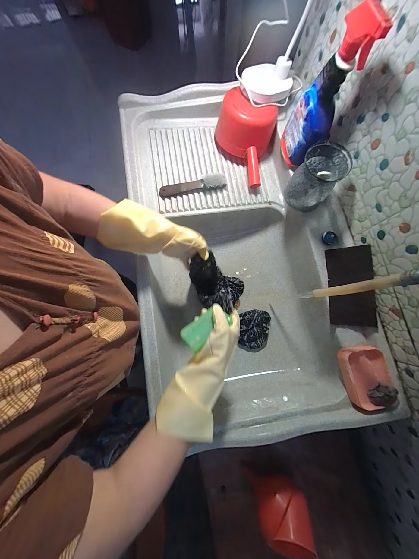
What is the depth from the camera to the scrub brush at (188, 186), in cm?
57.2
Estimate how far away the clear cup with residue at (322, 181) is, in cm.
45.6
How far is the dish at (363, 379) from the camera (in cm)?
41.4
